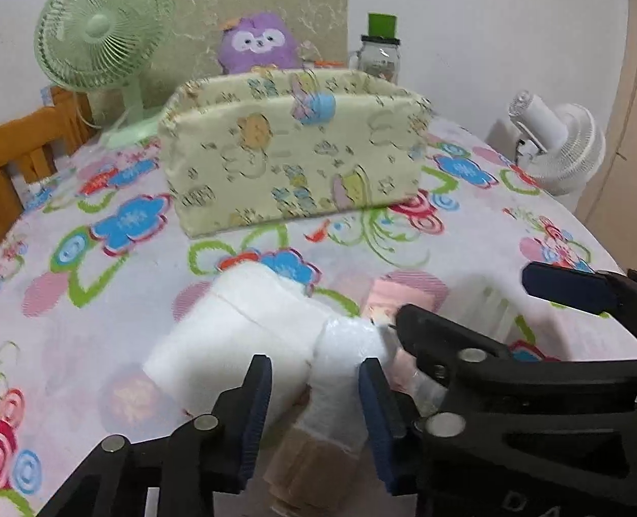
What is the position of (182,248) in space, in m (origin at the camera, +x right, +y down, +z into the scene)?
(-0.103, -0.009, 0.222)

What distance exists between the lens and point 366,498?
10.4 cm

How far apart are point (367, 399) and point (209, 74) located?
0.656m

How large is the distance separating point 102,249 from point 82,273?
29 mm

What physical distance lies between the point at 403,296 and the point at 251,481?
0.427ft

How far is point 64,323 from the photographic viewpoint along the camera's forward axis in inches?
6.43

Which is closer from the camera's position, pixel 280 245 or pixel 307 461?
pixel 307 461

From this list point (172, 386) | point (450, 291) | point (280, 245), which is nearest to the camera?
point (172, 386)

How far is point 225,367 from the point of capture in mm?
130

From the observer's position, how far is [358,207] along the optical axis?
0.839 feet

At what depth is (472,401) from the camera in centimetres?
5.9

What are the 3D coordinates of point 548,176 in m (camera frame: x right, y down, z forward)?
(0.558, -0.213, 0.594)

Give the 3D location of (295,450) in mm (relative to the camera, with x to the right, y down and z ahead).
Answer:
(-9, 75, 106)

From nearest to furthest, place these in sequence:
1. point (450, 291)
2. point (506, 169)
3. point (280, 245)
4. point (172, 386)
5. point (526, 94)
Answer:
point (172, 386)
point (450, 291)
point (280, 245)
point (506, 169)
point (526, 94)

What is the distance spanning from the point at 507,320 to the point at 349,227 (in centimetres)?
13.3

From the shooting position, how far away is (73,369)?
0.139 m

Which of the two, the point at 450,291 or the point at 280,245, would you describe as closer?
the point at 450,291

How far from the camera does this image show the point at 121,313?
0.174 m

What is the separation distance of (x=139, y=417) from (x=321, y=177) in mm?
195

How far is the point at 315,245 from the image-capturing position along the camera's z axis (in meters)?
0.224

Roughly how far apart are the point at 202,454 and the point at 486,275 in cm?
21.4

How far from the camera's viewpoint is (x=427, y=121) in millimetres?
216

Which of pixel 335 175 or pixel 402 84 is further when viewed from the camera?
pixel 402 84
